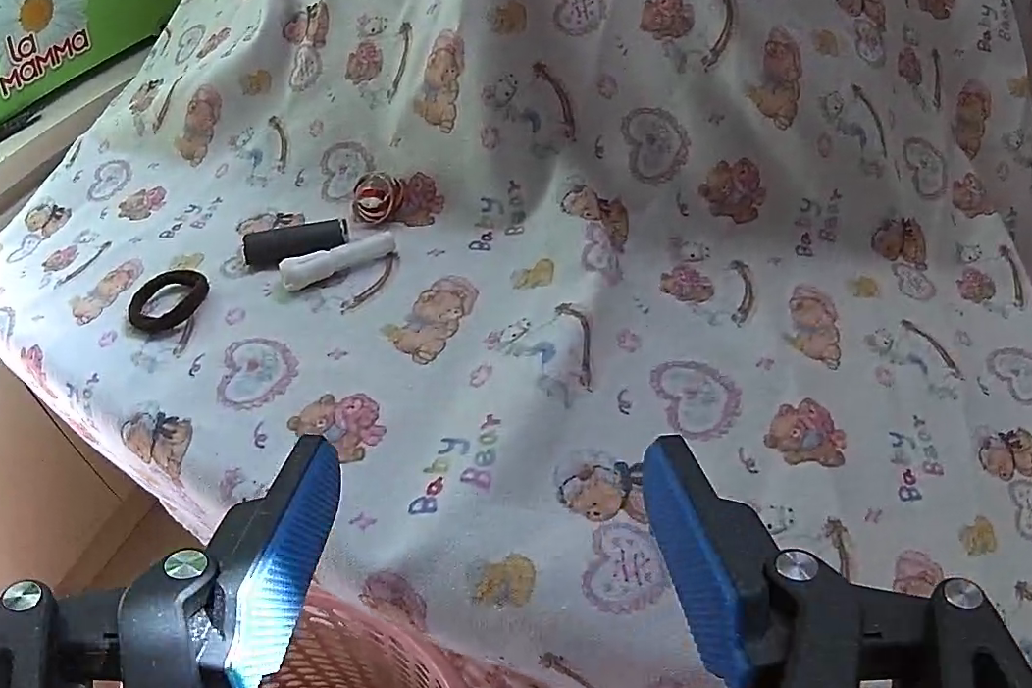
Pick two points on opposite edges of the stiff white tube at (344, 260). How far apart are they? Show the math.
True span ≈ 5.2 cm
Opposite edges: (282, 278), (395, 246)
Span in the image = √((395 − 282)² + (278 − 246)²) = 117 px
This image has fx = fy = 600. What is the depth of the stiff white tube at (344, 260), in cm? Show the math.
Distance from the camera = focal length × true span ÷ span in the image = 600 × 5.2 ÷ 117 = 26.7 cm
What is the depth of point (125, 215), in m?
0.303
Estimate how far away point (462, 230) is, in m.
0.281
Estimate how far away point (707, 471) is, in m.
0.180
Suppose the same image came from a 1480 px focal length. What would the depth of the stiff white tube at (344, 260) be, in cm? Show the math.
Distance from the camera = focal length × true span ÷ span in the image = 1480 × 5.2 ÷ 117 = 65.8 cm
